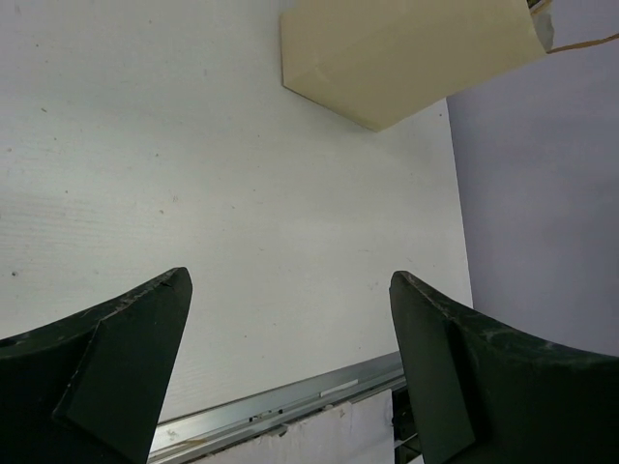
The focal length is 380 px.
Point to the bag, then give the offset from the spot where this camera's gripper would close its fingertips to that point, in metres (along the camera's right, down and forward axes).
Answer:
(406, 53), offset (0.121, -0.218, 0.267)

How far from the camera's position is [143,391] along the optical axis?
109 mm

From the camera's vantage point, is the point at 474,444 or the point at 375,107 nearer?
the point at 474,444

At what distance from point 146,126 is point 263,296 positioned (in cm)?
21.2

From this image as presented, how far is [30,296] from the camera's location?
0.279 meters

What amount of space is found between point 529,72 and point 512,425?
0.903 meters

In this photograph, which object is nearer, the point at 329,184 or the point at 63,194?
the point at 63,194

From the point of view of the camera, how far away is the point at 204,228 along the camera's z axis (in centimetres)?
38.6

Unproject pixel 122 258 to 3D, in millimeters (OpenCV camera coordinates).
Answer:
(-156, 20, 327)

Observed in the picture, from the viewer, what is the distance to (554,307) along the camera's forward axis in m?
0.733

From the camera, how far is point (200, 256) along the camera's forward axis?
0.379m

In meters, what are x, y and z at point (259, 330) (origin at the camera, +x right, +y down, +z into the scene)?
(-0.046, 0.103, 0.415)

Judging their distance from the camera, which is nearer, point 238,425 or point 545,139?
point 238,425

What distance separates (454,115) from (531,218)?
0.294 m

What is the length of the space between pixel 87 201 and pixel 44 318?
0.097 m

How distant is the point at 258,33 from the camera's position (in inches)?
18.67

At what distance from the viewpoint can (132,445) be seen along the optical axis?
102 millimetres

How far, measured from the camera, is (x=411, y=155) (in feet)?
2.279
